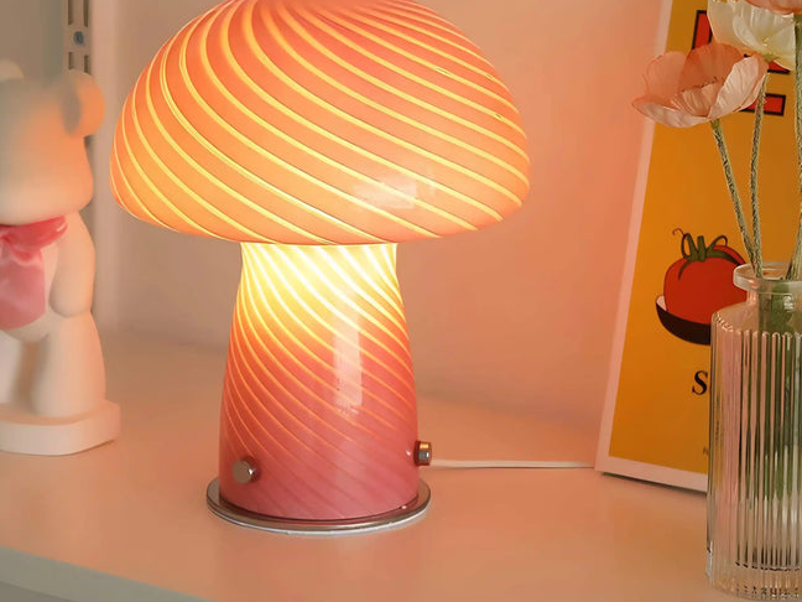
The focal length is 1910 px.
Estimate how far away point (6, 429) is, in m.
0.943
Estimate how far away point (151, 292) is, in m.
1.137
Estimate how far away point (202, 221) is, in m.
0.798
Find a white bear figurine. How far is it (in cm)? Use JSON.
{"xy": [32, 264], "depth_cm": 93.0}
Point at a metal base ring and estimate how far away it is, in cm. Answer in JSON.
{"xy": [317, 525], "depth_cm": 84.8}
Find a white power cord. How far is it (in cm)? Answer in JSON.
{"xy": [504, 463], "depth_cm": 93.1}
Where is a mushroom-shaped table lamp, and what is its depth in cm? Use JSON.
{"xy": [319, 226], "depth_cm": 78.4}
